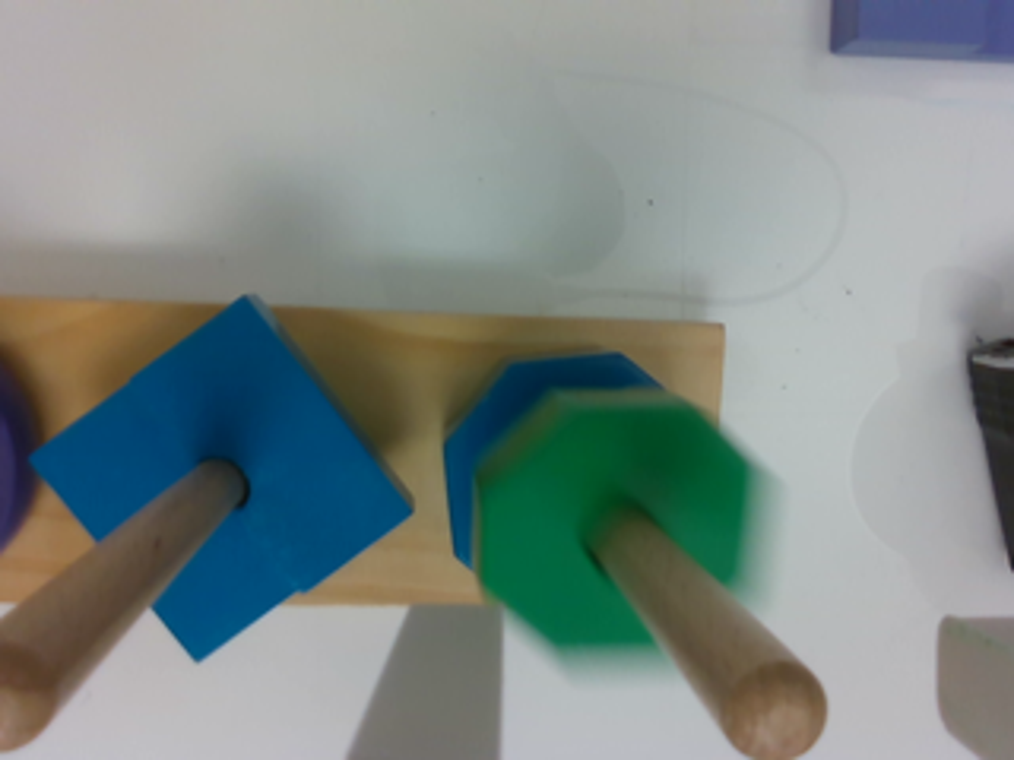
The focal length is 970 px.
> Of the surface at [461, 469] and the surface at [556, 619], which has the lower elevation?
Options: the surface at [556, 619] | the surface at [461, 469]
the surface at [461, 469]
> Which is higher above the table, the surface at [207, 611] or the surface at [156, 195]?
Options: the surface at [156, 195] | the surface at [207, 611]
the surface at [207, 611]
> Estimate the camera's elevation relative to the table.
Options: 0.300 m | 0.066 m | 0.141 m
0.300 m
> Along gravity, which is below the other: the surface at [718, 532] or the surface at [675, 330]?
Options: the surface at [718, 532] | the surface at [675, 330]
the surface at [675, 330]
